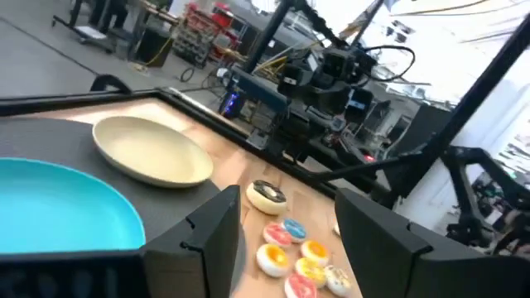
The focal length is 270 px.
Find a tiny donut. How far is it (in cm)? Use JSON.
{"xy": [266, 195], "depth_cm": 48.5}
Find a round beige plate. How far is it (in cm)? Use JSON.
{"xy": [146, 148], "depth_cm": 45.6}
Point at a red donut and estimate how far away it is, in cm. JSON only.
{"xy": [277, 236], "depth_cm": 41.2}
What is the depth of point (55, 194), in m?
0.247
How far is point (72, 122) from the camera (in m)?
0.410
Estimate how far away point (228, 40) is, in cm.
369.7
